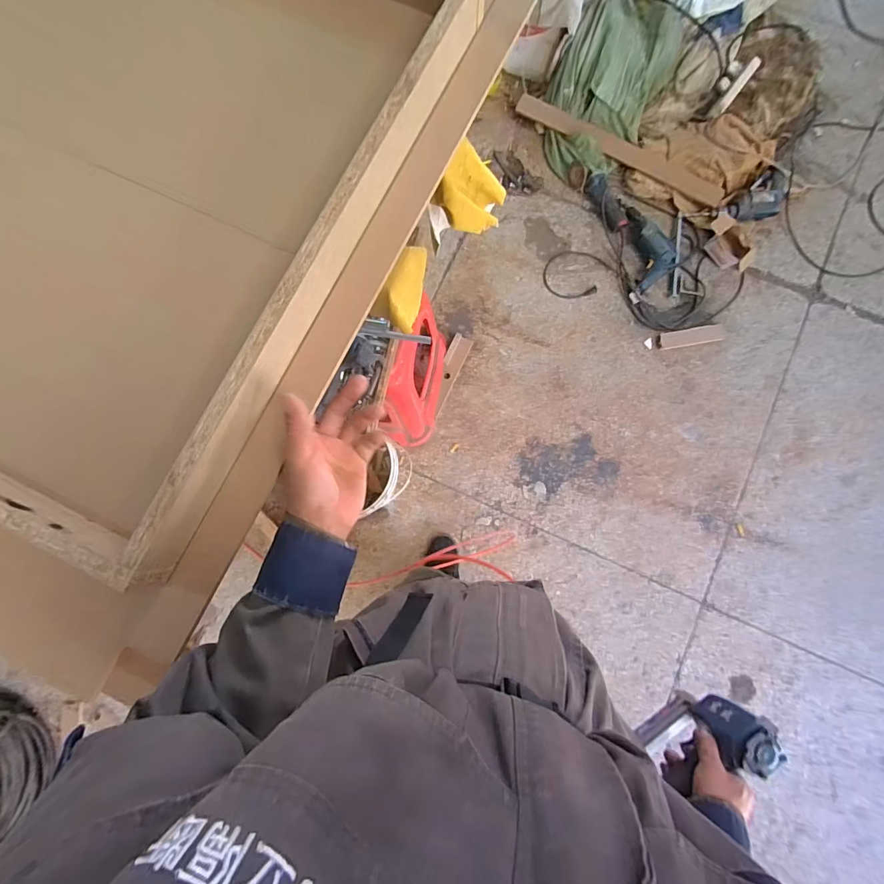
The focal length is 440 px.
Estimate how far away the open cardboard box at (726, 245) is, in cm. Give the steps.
Edge pixels: (723, 211), (723, 269)
Real size ~ 20.5 cm
Apparent size = 269 - 211 = 58 px
Distance = focal length * real size / apparent size = 440 * 20.5 / 58 = 155.5 cm
